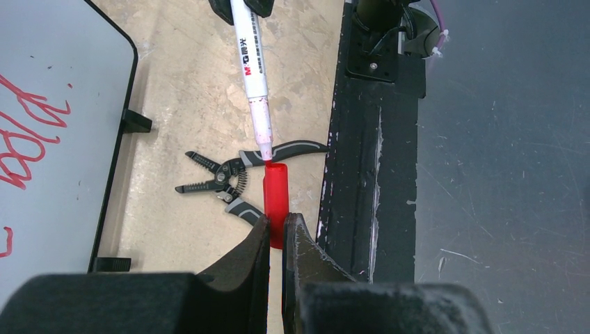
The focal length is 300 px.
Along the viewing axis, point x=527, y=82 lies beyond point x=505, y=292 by 103 millimetres.
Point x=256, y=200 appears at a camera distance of 331 millimetres.
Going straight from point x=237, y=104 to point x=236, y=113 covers 13 millimetres.
